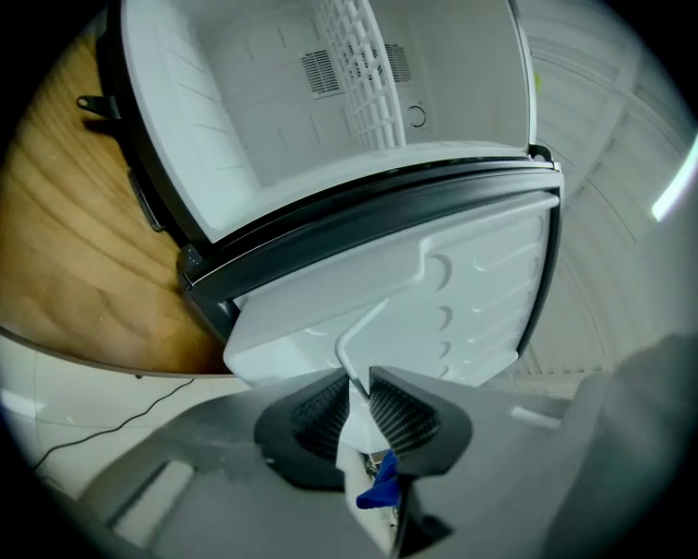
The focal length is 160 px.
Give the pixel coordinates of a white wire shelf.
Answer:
(360, 78)

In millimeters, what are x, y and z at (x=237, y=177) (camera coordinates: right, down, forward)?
(-171, -155, 184)

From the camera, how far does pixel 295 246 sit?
0.354 ft

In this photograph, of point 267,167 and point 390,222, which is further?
point 267,167

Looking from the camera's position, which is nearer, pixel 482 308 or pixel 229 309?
pixel 229 309

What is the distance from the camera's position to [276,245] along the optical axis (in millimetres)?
106

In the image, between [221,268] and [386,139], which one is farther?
[386,139]

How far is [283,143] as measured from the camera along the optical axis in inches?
9.12

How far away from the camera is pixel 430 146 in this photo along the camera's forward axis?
0.485ft

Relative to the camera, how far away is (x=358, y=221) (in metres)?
0.11

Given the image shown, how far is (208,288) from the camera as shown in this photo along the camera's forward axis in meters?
0.11

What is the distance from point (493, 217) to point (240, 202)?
28.6 cm

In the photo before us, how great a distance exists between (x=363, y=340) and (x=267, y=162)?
34.1 centimetres

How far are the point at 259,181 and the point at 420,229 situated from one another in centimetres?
30.5

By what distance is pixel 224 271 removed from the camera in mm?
105

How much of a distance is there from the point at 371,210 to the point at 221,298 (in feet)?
0.44

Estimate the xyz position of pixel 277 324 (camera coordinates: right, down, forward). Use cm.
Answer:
(-4.2, 2.2, 8.3)

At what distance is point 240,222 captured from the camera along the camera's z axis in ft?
0.42
